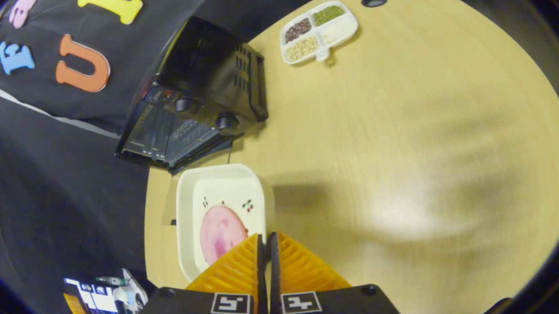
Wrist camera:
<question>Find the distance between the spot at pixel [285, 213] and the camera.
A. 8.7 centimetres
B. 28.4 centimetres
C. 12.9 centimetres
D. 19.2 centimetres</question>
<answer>B. 28.4 centimetres</answer>
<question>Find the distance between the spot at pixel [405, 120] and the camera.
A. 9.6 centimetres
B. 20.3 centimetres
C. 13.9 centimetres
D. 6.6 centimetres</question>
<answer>B. 20.3 centimetres</answer>
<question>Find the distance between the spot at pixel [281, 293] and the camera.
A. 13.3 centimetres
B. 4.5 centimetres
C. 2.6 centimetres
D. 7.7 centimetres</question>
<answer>D. 7.7 centimetres</answer>
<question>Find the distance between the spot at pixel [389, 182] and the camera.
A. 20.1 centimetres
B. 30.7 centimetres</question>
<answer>A. 20.1 centimetres</answer>
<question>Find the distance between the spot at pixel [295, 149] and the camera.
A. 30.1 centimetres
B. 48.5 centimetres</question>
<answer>A. 30.1 centimetres</answer>
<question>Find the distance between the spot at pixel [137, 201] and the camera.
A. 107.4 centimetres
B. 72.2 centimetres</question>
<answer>A. 107.4 centimetres</answer>
